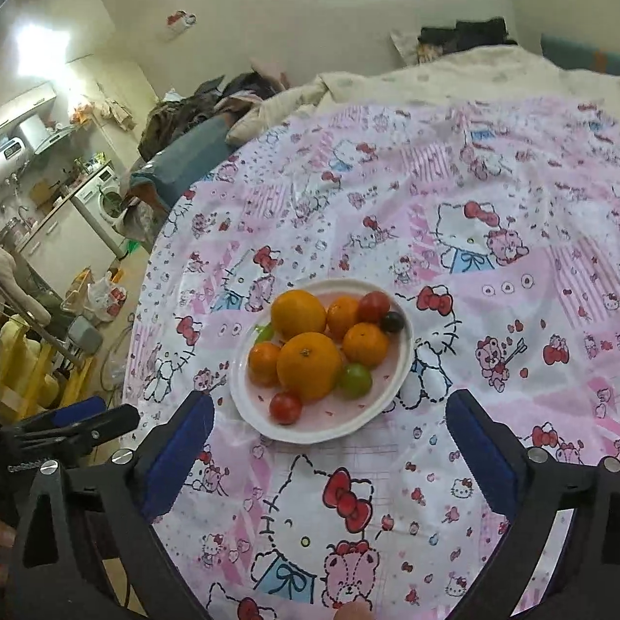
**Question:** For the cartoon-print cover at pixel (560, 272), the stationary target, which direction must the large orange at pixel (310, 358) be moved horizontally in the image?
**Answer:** Right.

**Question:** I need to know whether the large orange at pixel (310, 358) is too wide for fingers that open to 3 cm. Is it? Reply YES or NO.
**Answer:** YES.

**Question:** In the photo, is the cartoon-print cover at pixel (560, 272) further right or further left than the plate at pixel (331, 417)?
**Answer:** Right.

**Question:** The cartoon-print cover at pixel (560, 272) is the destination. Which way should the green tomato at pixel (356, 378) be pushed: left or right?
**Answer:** Right.

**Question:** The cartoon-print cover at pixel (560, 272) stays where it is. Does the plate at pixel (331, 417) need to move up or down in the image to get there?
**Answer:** Up.

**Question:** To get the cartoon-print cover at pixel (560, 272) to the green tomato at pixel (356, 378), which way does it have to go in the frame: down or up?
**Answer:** Down.

